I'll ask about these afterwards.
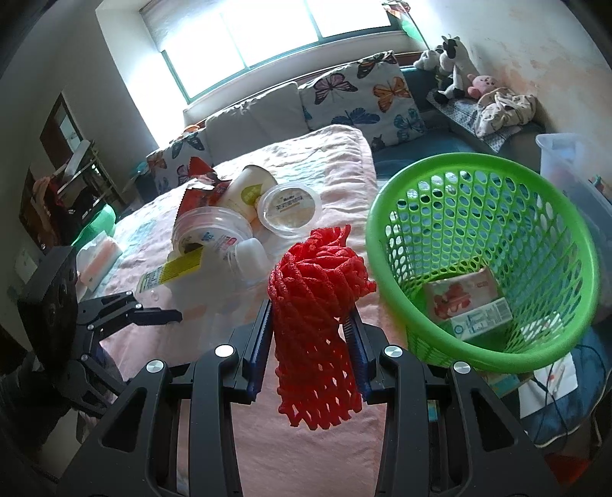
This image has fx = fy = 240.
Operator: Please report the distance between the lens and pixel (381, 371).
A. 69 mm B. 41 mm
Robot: A. 69 mm
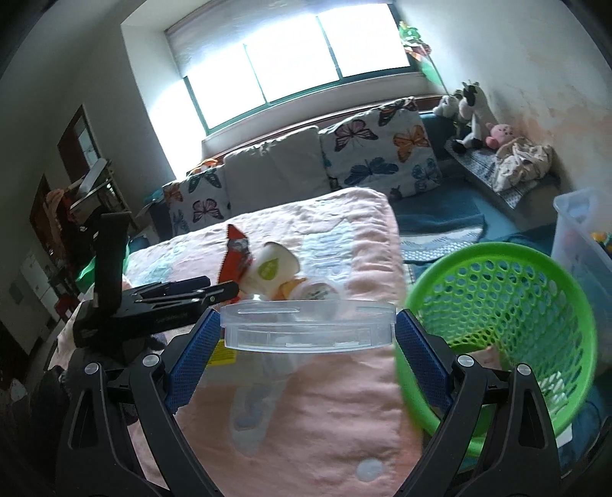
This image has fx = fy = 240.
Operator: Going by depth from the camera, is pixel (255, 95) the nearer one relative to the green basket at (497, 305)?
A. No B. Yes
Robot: A. No
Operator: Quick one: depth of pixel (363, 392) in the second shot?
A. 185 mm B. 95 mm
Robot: A. 185 mm
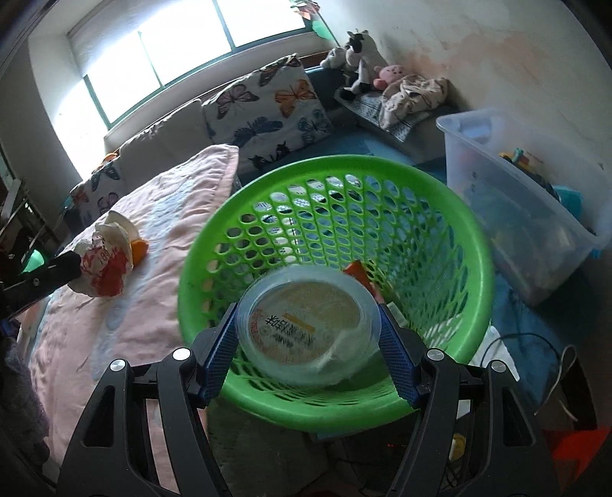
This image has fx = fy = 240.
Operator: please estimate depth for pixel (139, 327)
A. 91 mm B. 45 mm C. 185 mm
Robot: C. 185 mm
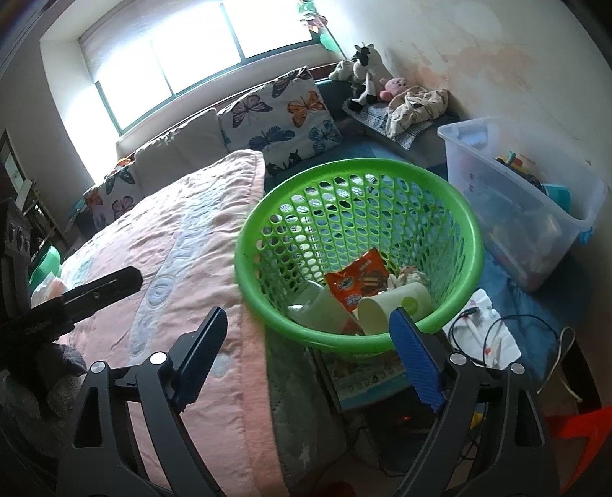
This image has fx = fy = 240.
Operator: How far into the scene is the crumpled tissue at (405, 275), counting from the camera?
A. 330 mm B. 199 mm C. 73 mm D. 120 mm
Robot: A. 330 mm
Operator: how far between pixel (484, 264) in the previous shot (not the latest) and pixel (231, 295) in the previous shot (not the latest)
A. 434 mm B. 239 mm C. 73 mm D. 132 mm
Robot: B. 239 mm
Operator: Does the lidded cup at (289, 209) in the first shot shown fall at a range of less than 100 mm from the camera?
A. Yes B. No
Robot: B. No
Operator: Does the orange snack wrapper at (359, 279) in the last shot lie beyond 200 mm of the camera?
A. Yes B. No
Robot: A. Yes
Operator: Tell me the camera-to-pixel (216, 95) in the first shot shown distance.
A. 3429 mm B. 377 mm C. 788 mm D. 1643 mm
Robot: D. 1643 mm
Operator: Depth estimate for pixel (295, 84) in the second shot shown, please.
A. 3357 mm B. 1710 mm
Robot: B. 1710 mm
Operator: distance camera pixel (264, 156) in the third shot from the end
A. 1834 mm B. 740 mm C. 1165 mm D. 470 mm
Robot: C. 1165 mm
